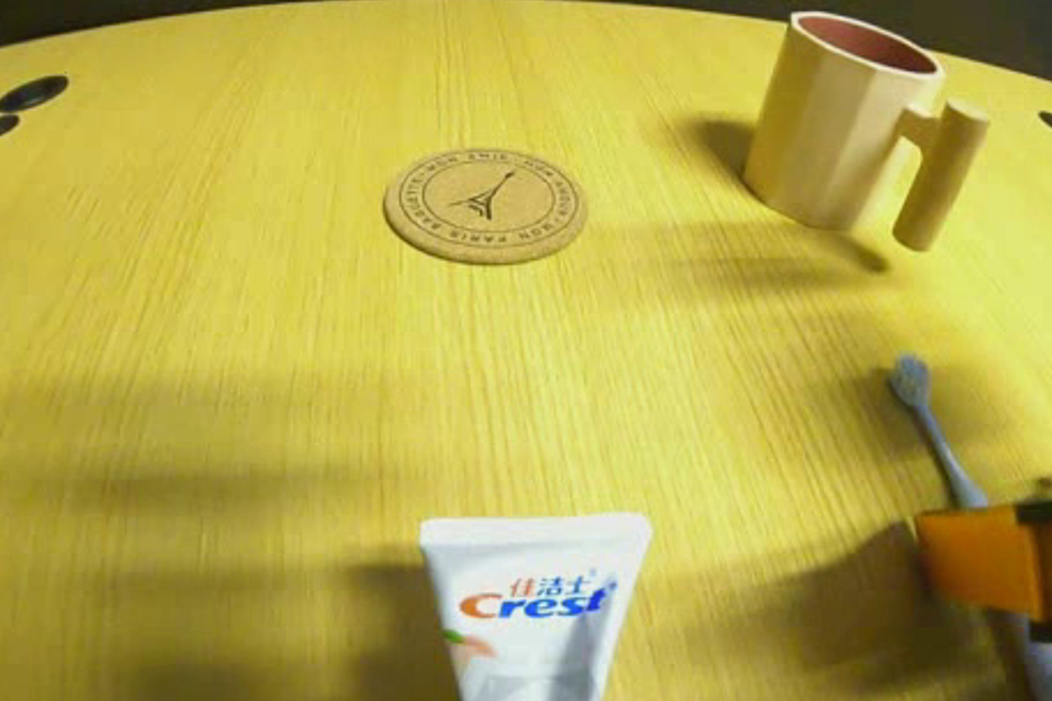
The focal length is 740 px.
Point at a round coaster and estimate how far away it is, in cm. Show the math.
Location: (487, 206)
Opposite edges: (386, 206), (582, 206)
Span in the image = 582 - 386 = 196 px
Actual span: about 8.6 cm
Distance from the camera = focal length * actual span / span in the image = 740 * 8.6 / 196 = 32.5 cm
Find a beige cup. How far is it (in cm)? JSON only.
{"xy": [857, 84], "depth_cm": 26.8}
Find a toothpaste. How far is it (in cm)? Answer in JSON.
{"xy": [529, 575], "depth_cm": 13.0}
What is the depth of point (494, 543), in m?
0.130
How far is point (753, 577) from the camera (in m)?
0.210
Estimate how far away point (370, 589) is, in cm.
19.5
